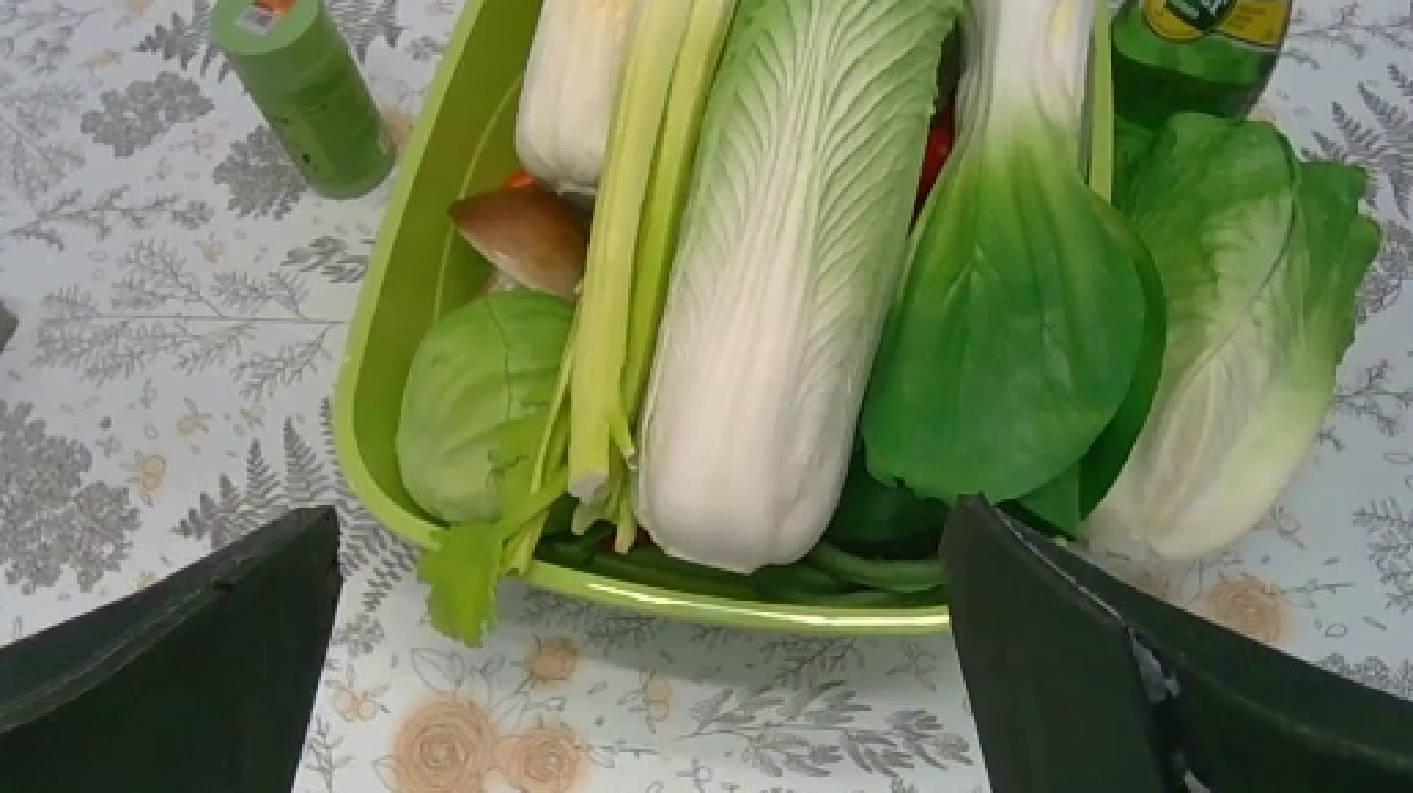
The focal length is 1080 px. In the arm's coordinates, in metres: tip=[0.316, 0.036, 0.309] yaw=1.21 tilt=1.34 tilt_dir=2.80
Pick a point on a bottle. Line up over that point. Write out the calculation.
Bottle: pixel (1203, 26)
Where the gripper would land: (729, 790)
Offset right in the picture ≈ 0.191 m
Offset up in the picture ≈ 0.255 m
Picture right, in the arm's axes = (cos(yaw), sin(yaw)) = (cos(1.21), sin(1.21)) = (0.353, 0.936)
Picture up, in the arm's axes = (-sin(yaw), cos(yaw)) = (-0.936, 0.353)
Move = offset right * picture right + offset up * picture up = 0.191 * (0.353, 0.936) + 0.255 * (-0.936, 0.353) = (-0.171, 0.269) m
Goal = tip + move = (0.316, 0.036) + (-0.171, 0.269) = (0.145, 0.305) m
Distance to move = sqrt((-0.171)^2 + 0.269^2) = 0.319 m
Lined up before the move (within 0.02 m)? 0.319 >= 0.02, so no
